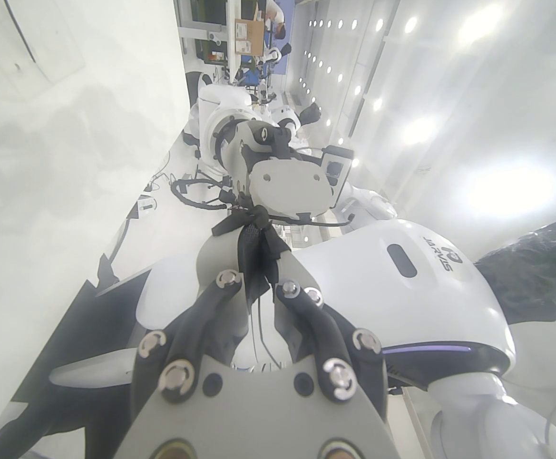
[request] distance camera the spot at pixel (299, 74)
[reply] About 6420 millimeters.
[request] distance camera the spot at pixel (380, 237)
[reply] About 418 millimeters.
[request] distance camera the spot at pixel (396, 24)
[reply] About 4545 millimeters.
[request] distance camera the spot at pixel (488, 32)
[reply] About 3456 millimeters.
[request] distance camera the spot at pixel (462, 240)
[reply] About 3894 millimeters.
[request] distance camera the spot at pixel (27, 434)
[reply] About 473 millimeters.
